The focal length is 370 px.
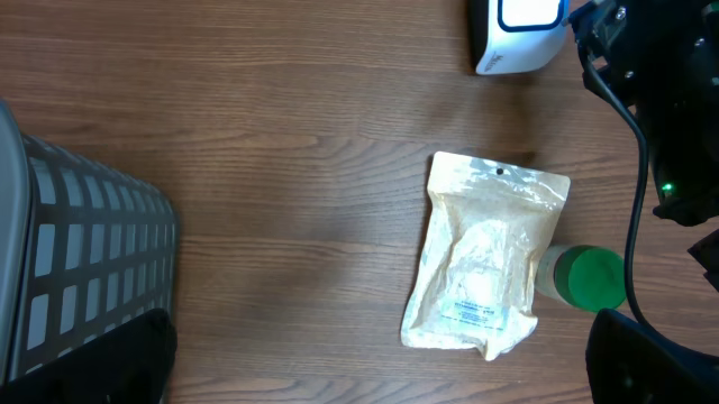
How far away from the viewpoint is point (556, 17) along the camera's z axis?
0.385 m

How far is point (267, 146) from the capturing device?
427mm

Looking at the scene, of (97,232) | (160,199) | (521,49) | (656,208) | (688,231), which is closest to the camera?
(97,232)

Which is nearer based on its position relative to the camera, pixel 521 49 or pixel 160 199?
pixel 160 199

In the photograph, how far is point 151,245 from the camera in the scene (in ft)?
1.041

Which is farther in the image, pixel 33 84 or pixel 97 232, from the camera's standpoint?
pixel 33 84

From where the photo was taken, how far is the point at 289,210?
0.426m

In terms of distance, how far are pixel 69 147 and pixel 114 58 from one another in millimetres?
114

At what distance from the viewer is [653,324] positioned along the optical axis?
45.0cm

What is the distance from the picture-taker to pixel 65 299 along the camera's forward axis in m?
0.197

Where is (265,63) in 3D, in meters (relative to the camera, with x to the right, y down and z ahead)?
(-0.113, -0.165, 0.431)

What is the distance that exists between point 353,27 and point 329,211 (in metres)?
0.224

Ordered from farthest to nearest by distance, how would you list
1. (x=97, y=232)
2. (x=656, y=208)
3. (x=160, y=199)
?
1. (x=160, y=199)
2. (x=656, y=208)
3. (x=97, y=232)

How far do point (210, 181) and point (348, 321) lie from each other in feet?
0.750

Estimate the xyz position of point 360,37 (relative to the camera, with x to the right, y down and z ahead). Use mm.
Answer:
(-1, -200, 440)

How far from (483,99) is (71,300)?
437 millimetres

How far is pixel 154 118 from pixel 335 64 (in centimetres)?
22.0

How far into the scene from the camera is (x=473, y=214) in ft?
1.364

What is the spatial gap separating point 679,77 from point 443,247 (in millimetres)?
253

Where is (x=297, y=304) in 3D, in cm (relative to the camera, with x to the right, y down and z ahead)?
(-7.4, 11.8, 42.3)

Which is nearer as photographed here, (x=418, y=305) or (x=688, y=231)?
(x=418, y=305)

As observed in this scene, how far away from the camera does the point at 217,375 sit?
0.415m

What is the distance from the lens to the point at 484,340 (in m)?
0.406
